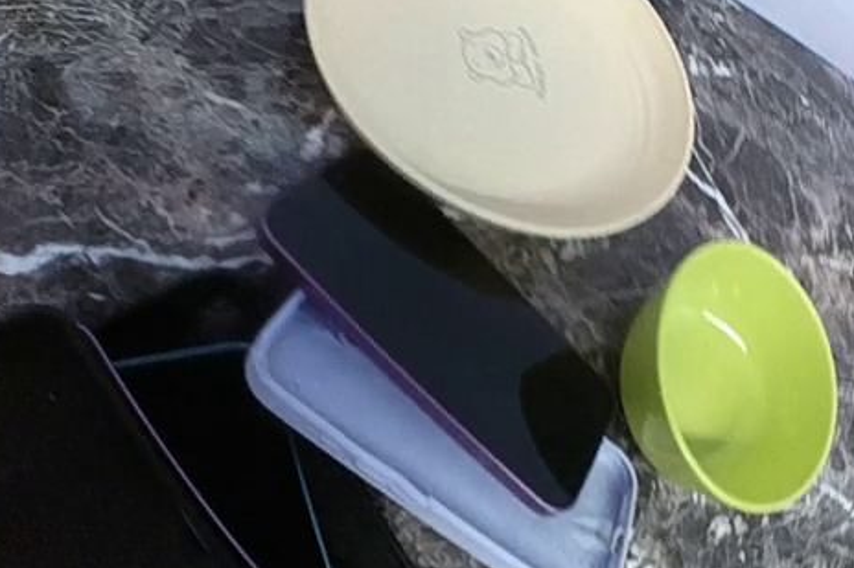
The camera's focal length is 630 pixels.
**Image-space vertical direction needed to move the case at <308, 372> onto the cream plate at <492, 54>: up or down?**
up

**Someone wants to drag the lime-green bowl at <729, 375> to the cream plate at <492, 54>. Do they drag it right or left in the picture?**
left

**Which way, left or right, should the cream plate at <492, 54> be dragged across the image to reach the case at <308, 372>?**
left

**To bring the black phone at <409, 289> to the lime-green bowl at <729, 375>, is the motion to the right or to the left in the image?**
right

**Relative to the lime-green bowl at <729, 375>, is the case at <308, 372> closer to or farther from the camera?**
closer

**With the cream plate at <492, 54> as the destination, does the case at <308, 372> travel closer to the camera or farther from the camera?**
farther

